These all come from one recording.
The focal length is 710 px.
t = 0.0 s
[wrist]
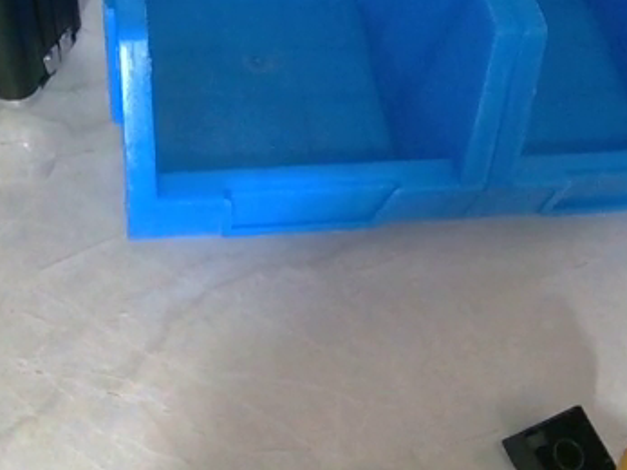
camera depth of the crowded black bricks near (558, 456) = 298 millimetres.
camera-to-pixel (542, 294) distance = 357 millimetres.
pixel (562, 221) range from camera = 380 millimetres.
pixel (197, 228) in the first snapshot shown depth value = 299 millimetres.
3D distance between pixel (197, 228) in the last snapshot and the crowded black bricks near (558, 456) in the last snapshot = 175 millimetres.
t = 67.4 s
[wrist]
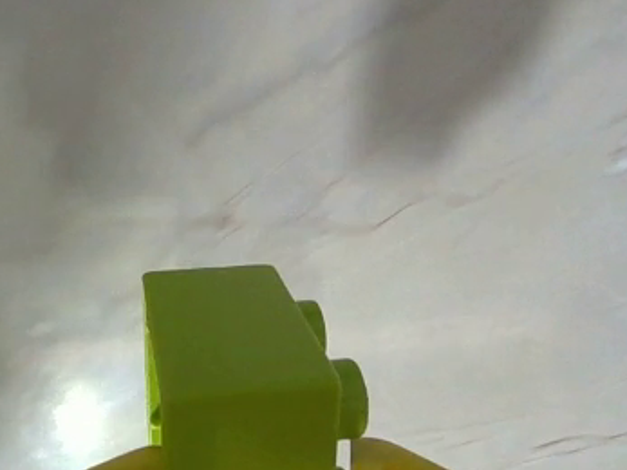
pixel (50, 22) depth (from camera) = 126 millimetres.
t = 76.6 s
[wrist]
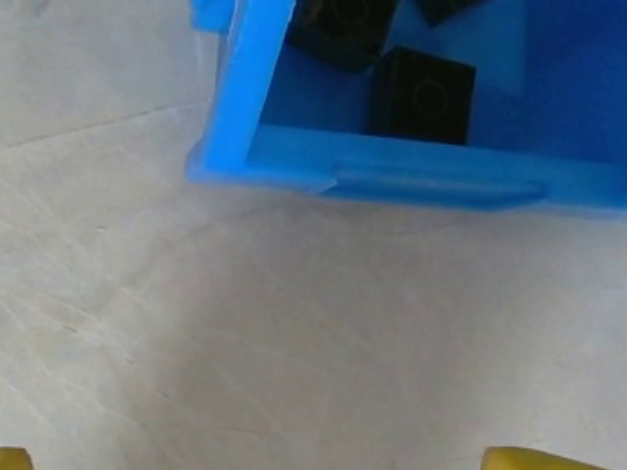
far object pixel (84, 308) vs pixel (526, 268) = Pixel (526, 268).
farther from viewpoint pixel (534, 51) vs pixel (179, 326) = Pixel (534, 51).
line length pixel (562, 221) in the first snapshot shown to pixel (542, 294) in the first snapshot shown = 46 millimetres.
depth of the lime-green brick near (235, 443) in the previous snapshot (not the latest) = 76 millimetres.
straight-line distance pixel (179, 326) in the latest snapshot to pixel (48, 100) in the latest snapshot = 91 millimetres.
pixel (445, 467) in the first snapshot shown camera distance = 308 millimetres.
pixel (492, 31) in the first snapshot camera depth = 276 millimetres.
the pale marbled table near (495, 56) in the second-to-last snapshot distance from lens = 147 millimetres.
